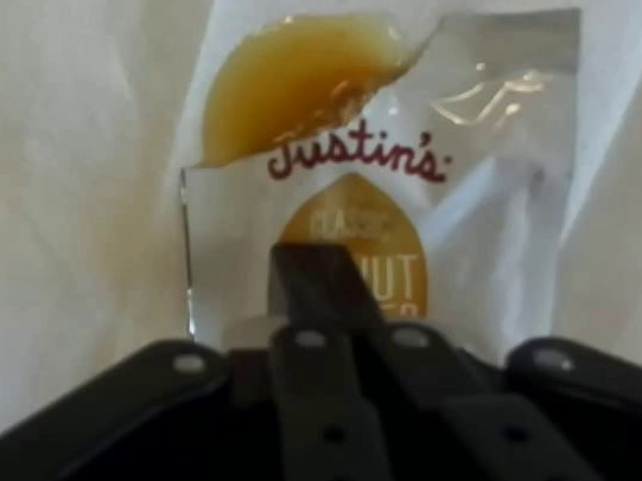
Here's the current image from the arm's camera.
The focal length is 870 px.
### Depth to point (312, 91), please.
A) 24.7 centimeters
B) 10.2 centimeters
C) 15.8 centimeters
C

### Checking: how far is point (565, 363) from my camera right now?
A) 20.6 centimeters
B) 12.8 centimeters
B

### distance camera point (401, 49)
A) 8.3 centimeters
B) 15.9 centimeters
B

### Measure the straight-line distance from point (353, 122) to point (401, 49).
1.6 centimeters

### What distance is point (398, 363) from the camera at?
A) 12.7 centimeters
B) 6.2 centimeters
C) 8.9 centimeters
A

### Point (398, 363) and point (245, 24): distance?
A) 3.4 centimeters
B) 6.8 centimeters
B

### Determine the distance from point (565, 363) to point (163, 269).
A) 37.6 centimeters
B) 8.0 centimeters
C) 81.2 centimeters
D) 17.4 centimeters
B

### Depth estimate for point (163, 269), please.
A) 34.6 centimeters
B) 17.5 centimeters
B

